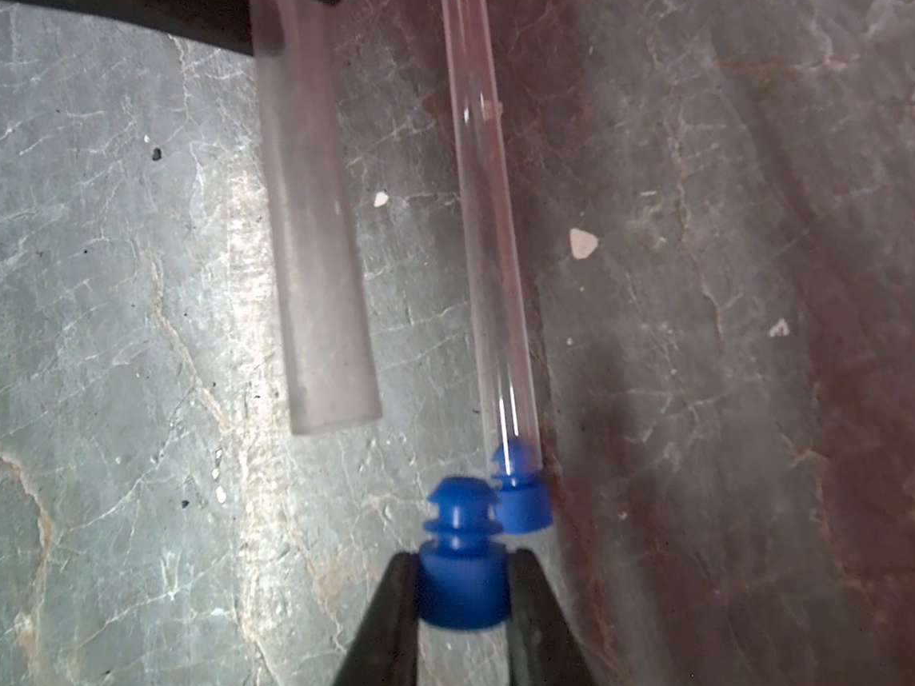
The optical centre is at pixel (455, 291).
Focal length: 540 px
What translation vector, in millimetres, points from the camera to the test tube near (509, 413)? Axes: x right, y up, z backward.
(16, -35, -157)

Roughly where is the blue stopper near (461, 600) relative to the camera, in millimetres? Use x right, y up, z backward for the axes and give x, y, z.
(1, -47, -87)

